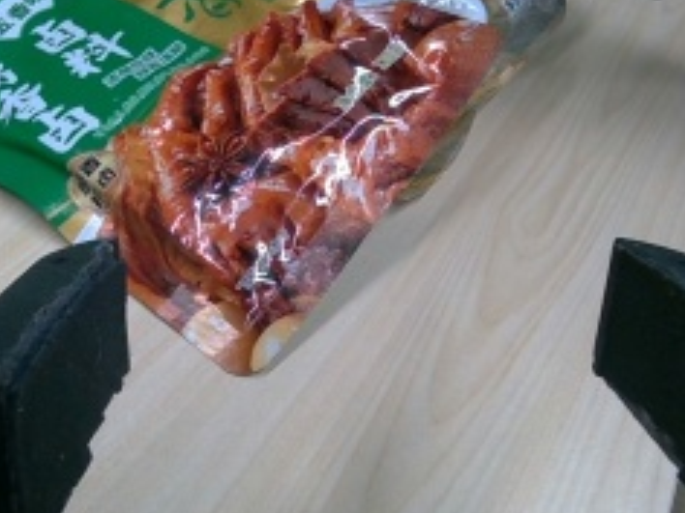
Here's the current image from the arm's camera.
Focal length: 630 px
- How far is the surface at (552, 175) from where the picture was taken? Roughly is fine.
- Approximately 279 mm.
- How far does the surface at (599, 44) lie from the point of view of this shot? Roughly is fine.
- Maybe 364 mm.
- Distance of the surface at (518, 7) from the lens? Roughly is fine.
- It's roughly 276 mm from the lens.
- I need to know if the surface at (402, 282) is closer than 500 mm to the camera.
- Yes
